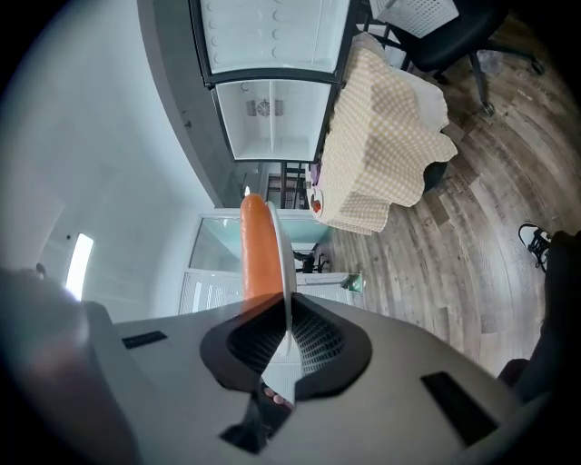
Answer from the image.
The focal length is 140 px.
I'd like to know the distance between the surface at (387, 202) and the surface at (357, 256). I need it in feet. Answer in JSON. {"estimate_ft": 4.3}
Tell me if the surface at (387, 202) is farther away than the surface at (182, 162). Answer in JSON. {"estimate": false}
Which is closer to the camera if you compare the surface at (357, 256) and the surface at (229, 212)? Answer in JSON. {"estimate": "surface at (357, 256)"}
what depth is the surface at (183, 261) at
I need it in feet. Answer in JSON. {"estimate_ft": 5.7}
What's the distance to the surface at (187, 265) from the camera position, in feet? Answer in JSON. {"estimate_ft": 5.5}
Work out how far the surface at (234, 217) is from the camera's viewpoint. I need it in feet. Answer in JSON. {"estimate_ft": 6.8}
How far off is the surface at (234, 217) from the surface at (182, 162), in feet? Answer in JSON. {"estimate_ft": 3.5}
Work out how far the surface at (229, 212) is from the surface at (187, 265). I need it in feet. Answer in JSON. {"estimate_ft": 3.4}
